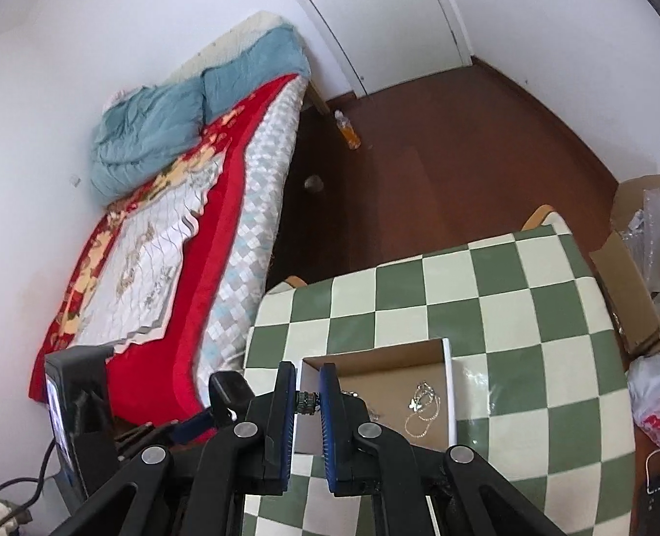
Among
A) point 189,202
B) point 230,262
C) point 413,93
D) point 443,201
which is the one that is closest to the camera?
point 230,262

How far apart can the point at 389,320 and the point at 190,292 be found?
426 mm

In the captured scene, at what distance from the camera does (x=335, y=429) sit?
75mm

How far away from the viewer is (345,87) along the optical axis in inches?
75.96

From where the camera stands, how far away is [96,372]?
10.1 centimetres

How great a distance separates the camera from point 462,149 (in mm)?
1205

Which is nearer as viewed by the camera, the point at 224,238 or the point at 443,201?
the point at 224,238

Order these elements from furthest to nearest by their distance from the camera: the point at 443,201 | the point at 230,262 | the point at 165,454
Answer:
1. the point at 443,201
2. the point at 230,262
3. the point at 165,454

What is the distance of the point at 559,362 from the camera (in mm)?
273

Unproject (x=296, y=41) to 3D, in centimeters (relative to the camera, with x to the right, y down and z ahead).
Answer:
(-16.8, -140.5, 145.2)

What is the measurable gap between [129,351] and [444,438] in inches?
26.44

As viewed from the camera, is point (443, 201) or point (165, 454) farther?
point (443, 201)

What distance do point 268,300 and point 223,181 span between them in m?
0.492

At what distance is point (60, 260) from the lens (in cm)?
133.1

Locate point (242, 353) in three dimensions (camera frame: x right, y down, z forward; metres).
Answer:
(-0.166, 0.161, 0.537)

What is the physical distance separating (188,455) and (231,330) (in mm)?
516

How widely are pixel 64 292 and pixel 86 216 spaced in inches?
22.70

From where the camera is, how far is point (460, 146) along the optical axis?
4.012 feet

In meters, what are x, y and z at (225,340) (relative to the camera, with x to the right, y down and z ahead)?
(-0.198, 0.136, 0.531)

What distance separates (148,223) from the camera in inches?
42.72

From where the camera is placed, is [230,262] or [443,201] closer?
[230,262]

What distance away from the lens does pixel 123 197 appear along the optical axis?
1585 mm

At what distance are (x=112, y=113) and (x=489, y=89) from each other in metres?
2.434
